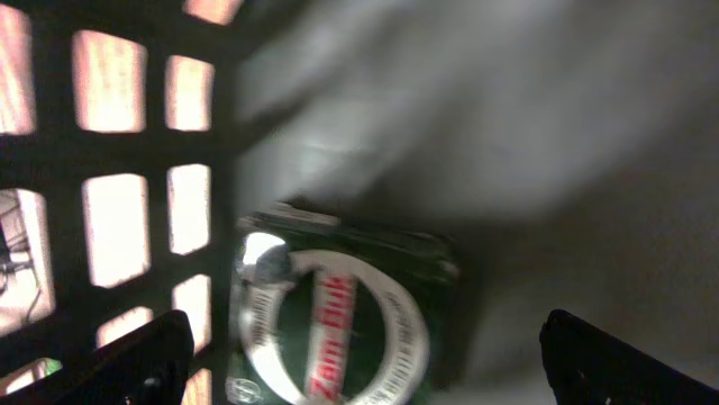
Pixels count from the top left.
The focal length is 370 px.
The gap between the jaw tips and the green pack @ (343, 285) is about 2.1 centimeters.
